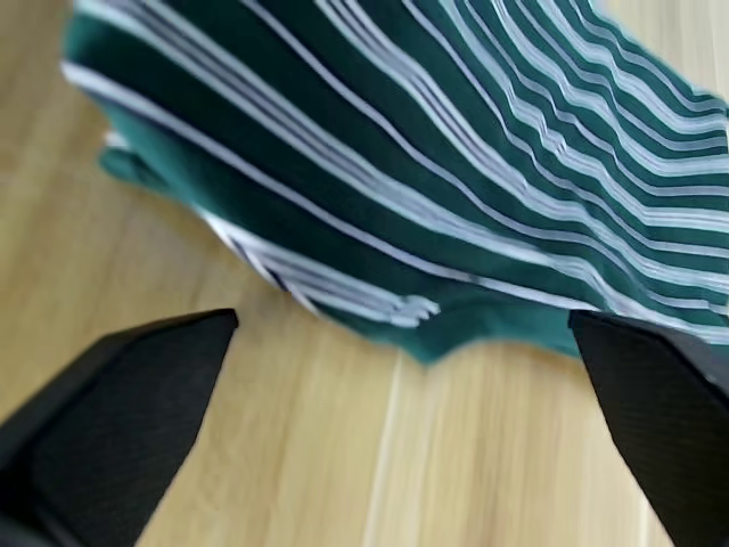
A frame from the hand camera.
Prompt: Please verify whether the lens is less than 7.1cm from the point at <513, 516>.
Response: no

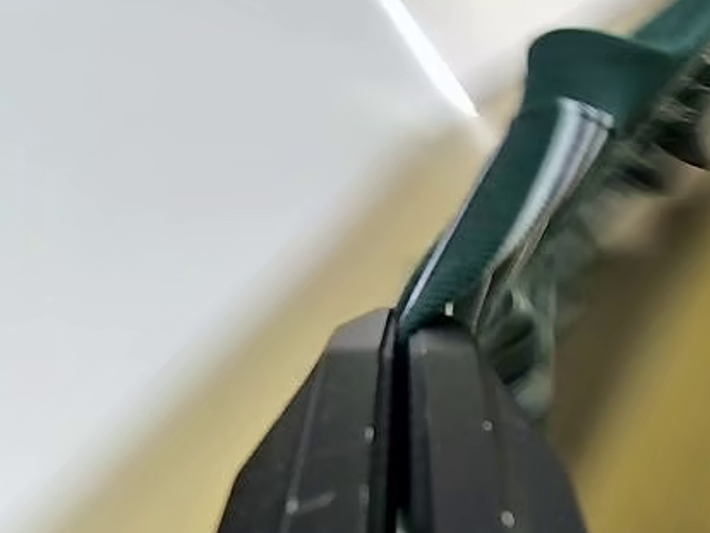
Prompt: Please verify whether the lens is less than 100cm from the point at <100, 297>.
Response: yes

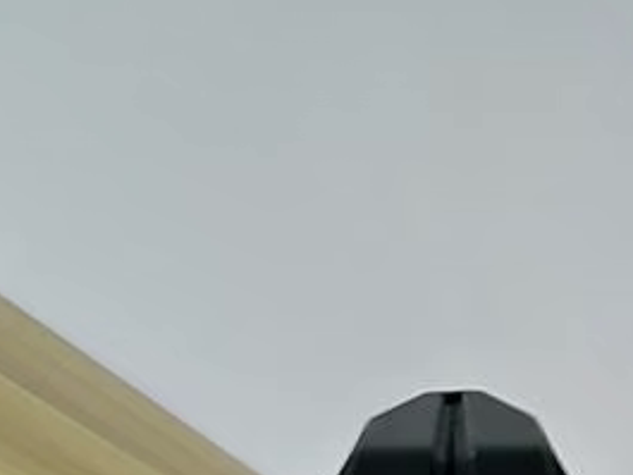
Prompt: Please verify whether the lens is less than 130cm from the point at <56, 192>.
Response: yes

